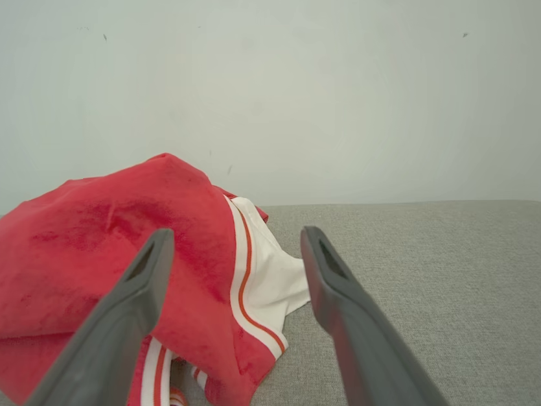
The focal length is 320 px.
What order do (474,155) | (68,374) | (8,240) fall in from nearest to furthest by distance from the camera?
1. (68,374)
2. (8,240)
3. (474,155)

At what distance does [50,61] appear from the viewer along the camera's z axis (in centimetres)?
56.0

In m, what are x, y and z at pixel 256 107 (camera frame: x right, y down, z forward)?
(-0.026, -0.167, 0.575)

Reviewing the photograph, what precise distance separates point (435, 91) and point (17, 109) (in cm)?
76.2

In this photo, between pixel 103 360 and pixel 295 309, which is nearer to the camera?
pixel 103 360

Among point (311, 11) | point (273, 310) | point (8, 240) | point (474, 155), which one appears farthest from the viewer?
point (474, 155)

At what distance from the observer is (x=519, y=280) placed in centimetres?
28.1

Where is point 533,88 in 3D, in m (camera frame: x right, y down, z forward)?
(0.422, -0.183, 0.539)

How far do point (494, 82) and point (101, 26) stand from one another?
2.138ft

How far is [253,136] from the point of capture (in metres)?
0.593

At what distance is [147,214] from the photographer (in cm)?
18.1

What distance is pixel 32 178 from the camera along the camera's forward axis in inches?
25.43

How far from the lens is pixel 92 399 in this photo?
56 mm

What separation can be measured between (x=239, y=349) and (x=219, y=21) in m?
0.510

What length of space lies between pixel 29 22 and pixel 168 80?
26.0cm

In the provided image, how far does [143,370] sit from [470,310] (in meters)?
0.242

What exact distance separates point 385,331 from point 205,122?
564mm

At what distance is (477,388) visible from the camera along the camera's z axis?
0.192 metres

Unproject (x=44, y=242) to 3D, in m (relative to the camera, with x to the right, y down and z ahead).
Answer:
(-0.113, 0.020, 0.150)

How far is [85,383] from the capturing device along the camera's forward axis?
0.057 m

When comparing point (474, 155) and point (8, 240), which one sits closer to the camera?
point (8, 240)

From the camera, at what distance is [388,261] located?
0.309m

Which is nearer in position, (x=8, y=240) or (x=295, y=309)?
(x=8, y=240)
